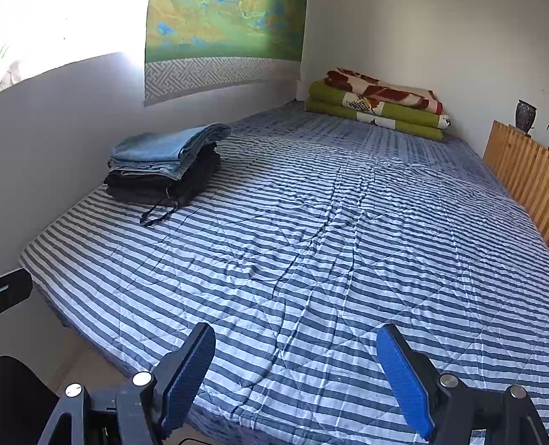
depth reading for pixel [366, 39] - 153 cm.
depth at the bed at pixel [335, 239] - 47 cm.
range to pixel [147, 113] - 79 cm.
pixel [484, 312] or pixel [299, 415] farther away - Pixel [484, 312].
